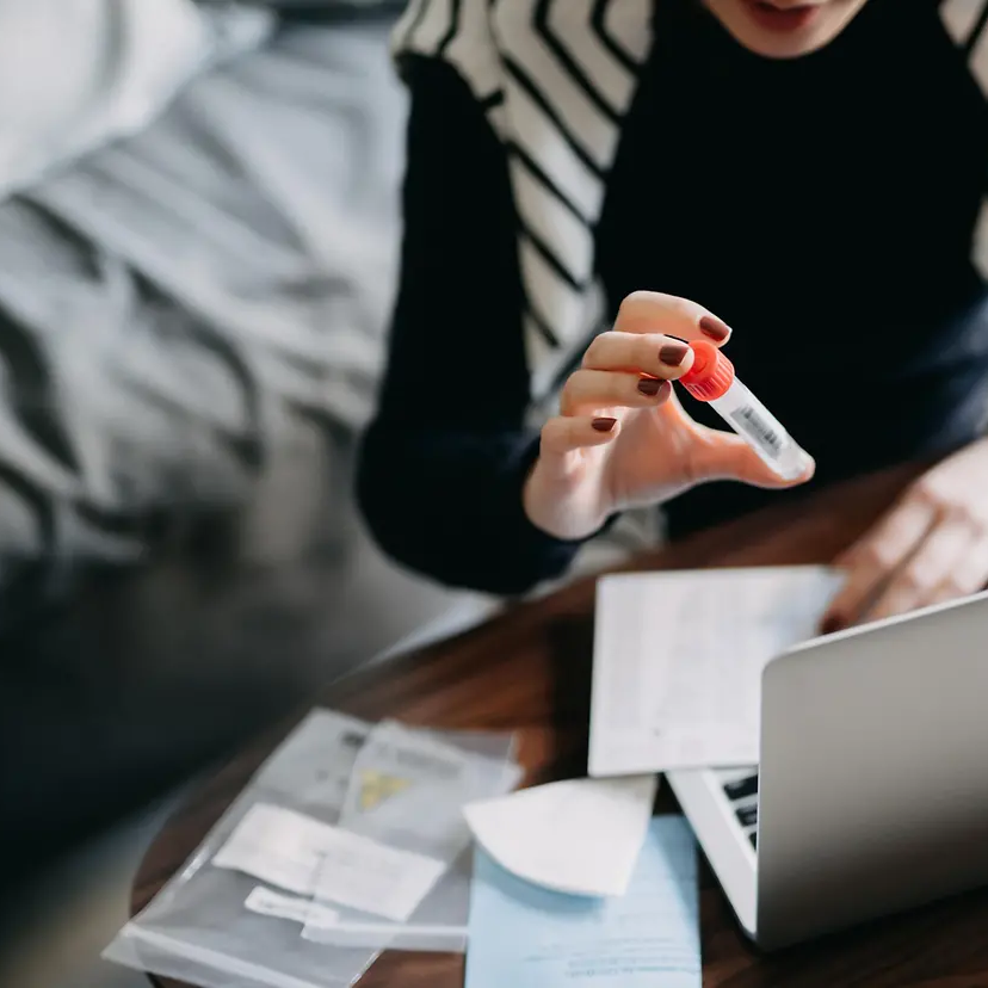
As far as I can tell, the plastic bag seen at column 285, row 869 is 91.5 cm from the camera.
The spot at pixel column 549, row 802 and the spot at pixel column 679, row 334 sit about 21.0 cm from each other.
The distance separating the plastic bag seen at column 285, row 869 and the spot at pixel column 865, row 345 is roughly 46.1 cm.
The spot at pixel column 865, row 345 appears at a camera distance of 120.7 cm.
Along the camera's viewing axis, the spot at pixel column 679, row 334 is 89.1 cm out.
The scene depth at the spot at pixel column 407, row 839 is 92.8 cm.
The distance between the camera and the spot at pixel column 549, row 802 comes out to 92.9 cm.
